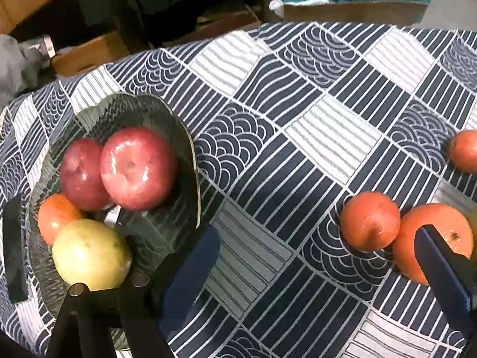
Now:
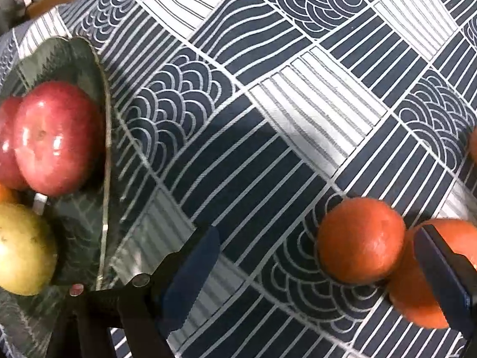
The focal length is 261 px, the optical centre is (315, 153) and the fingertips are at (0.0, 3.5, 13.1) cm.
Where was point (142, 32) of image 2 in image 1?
[193, 90]
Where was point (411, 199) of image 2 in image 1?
[406, 196]
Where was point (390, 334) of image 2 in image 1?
[402, 295]
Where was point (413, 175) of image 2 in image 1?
[405, 178]
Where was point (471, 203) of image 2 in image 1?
[456, 196]
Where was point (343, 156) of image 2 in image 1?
[352, 169]
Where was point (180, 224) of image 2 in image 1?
[244, 221]
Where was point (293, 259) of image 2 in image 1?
[324, 240]
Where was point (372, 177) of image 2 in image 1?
[374, 182]
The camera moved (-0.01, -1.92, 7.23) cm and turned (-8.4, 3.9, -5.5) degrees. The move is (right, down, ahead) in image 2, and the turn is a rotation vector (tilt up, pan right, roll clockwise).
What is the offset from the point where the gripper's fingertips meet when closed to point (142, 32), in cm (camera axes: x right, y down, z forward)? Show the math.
In image 1: (193, 90)
Lens distortion: too large to triangulate
Estimated depth ~ 15.8 cm
Right of the camera ~ -13.9 cm
Down from the camera ~ -9.7 cm
From the fingertips = (right, down, depth) - fingertips = (-13.9, -9.7, 15.8) - (0.0, 3.5, 13.1) = (-13.9, -13.2, 2.7) cm
Is that point where the fingertips would close? no
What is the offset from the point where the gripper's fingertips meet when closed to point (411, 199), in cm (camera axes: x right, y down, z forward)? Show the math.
In image 1: (406, 196)
Lens distortion: small
Corrected for the turn = (406, 196) rotated by (8.4, -3.9, 5.5) degrees = (383, 164)
Shift in y = 164 - 199 = -35 px
Pixels from centre = 164 - 153 = 11 px
Depth = (focal length * move down - pixels from centre * move ahead) / shift = (261 * (-1.92) - 11 * 7.23) / (-35) = (-501.12 - 79.53) / (-35) = -580.65 / (-35) = 16.6 cm
Right of the camera ~ 6.5 cm
Down from the camera ~ 3.1 cm
From the fingertips = (right, down, depth) - fingertips = (6.5, 3.1, 16.6) - (0.0, 3.5, 13.1) = (6.5, -0.4, 3.5) cm
Is that point where the fingertips would close? no
